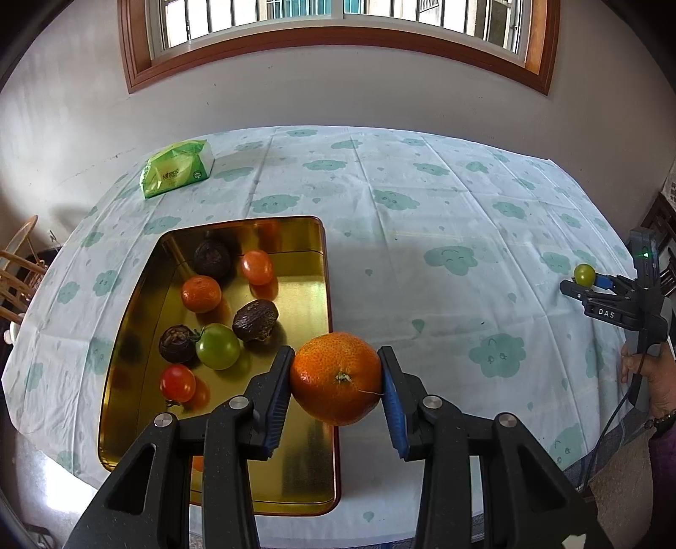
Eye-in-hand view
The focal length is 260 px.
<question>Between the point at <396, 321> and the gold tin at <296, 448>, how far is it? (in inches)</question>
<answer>5.3 in.</answer>
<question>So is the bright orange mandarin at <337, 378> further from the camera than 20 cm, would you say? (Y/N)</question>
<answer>N.</answer>
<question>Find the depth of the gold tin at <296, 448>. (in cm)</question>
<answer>15.9 cm.</answer>
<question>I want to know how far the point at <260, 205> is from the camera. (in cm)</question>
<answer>33.2 cm.</answer>
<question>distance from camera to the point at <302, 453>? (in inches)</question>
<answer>6.2 in.</answer>
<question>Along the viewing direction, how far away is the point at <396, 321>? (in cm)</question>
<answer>22.4 cm.</answer>
